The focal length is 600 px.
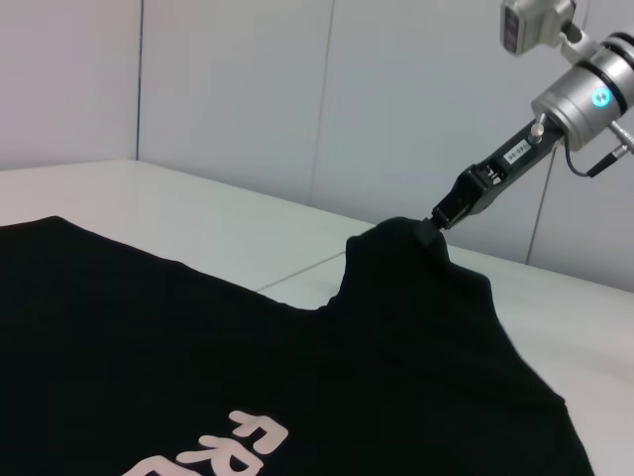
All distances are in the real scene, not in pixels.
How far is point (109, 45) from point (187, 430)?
2.735 feet

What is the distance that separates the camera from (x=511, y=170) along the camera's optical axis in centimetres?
51.9

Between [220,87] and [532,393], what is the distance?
0.756 meters

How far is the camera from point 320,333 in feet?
1.767

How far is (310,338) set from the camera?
1.750 feet

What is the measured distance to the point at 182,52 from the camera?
1.059 meters

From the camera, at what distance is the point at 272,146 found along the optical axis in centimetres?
102.4

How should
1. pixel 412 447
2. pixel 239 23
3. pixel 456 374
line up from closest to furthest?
pixel 412 447, pixel 456 374, pixel 239 23

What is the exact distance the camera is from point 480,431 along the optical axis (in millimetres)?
430

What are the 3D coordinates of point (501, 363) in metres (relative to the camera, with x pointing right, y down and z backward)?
(0.164, 0.105, -0.520)

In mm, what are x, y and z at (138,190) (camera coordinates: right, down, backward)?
(-270, -79, -953)

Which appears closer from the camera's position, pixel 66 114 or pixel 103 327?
pixel 103 327

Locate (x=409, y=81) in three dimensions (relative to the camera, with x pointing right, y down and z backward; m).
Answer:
(0.148, -0.238, -0.903)

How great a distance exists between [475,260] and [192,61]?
1.930 feet

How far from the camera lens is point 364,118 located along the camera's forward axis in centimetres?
94.5

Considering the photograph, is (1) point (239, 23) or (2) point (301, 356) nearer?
(2) point (301, 356)

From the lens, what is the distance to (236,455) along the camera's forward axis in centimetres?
37.7

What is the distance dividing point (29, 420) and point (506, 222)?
2.277ft

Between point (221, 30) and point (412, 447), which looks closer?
point (412, 447)

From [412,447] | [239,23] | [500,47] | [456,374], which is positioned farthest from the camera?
[239,23]

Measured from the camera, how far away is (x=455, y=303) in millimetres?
563

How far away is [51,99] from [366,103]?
512mm

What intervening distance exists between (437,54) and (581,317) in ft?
1.382
